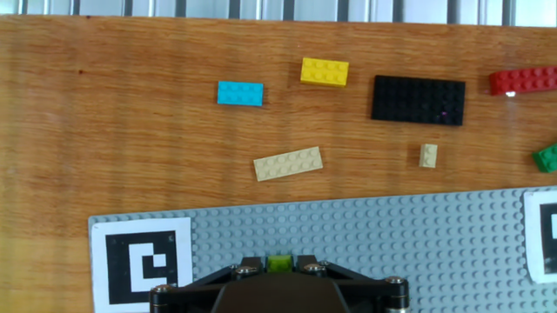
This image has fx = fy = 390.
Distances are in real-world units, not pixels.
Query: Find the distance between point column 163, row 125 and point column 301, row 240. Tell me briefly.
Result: Estimated: 132 mm.
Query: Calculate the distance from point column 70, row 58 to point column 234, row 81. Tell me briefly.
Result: I get 124 mm.
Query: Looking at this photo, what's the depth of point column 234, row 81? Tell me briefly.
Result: Approximately 290 mm.
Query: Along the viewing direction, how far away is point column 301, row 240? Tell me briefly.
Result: Depth: 285 mm.
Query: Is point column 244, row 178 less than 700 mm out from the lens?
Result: yes
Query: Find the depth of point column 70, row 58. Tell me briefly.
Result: Estimated at 294 mm.
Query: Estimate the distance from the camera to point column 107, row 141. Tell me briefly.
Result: Point column 107, row 141 sits about 292 mm away.
